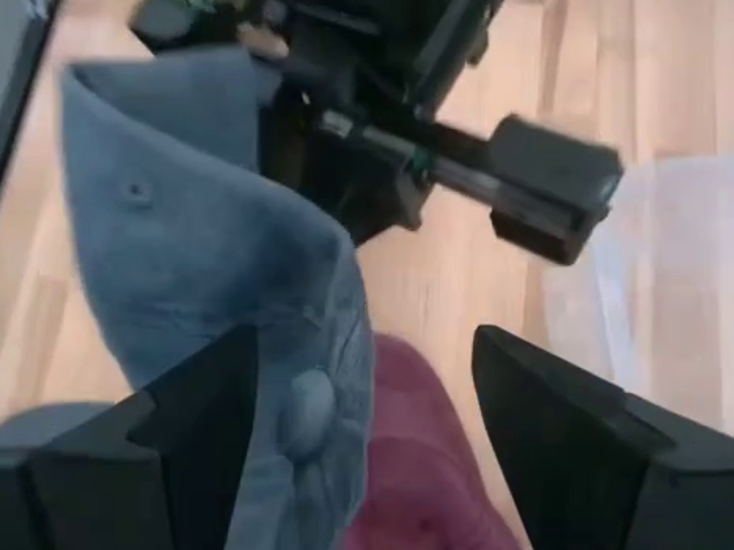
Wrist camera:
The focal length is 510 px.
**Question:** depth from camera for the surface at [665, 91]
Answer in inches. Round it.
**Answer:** The distance from the camera to the surface at [665, 91] is 18 in.

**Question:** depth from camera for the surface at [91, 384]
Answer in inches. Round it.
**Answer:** The distance from the camera to the surface at [91, 384] is 16 in.

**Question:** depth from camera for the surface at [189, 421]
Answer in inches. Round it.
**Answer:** The distance from the camera to the surface at [189, 421] is 3 in.

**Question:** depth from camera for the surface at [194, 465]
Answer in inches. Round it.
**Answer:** The distance from the camera to the surface at [194, 465] is 3 in.

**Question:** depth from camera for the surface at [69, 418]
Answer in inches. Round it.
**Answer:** The distance from the camera to the surface at [69, 418] is 15 in.

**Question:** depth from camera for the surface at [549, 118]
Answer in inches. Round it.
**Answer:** The distance from the camera to the surface at [549, 118] is 18 in.

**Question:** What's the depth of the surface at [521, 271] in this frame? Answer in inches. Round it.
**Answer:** The surface at [521, 271] appears at a camera distance of 17 in.

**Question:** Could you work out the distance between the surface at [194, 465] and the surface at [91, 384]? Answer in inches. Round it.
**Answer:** Going straight from the surface at [194, 465] to the surface at [91, 384] covers 15 in.

